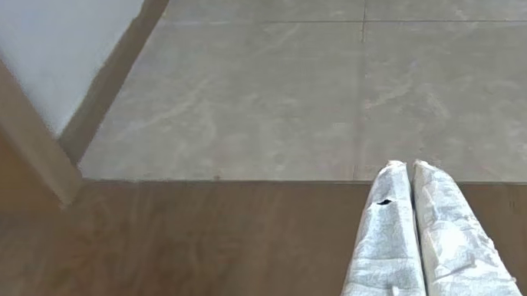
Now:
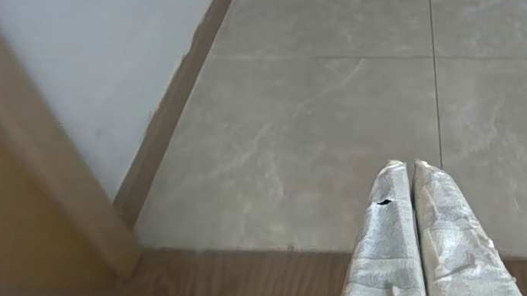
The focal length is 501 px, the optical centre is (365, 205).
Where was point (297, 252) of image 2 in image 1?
[222, 182]
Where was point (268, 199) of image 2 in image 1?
[200, 140]
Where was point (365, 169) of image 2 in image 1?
[291, 115]
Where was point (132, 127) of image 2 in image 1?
[78, 76]
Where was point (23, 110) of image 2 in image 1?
out of view
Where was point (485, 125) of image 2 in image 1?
[402, 77]
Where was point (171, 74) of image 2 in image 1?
[119, 34]
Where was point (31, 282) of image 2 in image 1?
out of view
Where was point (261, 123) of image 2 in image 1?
[201, 78]
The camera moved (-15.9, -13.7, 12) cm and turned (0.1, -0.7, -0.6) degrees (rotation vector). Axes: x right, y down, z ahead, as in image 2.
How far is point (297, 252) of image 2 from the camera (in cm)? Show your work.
Match in image 1: (222, 182)
Lens distortion: small
Corrected for the turn = (222, 182) rotated by (-0.1, 0.7, 0.6) degrees = (229, 181)
Parallax in y = 181 − 252 = -71 px
Pixels from centre = 181 − 205 = -24 px
Depth = (focal length × move down − pixels from centre × move ahead) / parallax = (501 × (-13.7) − (-24) × 12) / (-71) = (-6863.7 − (-288)) / (-71) = -6575.7 / (-71) = 92.6 cm
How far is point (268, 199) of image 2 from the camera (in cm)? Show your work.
Match in image 1: (200, 140)
Lens distortion: small
Corrected for the turn = (200, 140) rotated by (-0.1, 0.7, 0.6) degrees = (207, 139)
Parallax in x = 207 − 268 = -61 px
Pixels from centre = 207 − 365 = -158 px
Depth = (focal length × move right − pixels from centre × move ahead) / parallax = (501 × (-15.9) − (-158) × 12) / (-61) = (-7965.9 − (-1896)) / (-61) = -6069.9 / (-61) = 99.5 cm
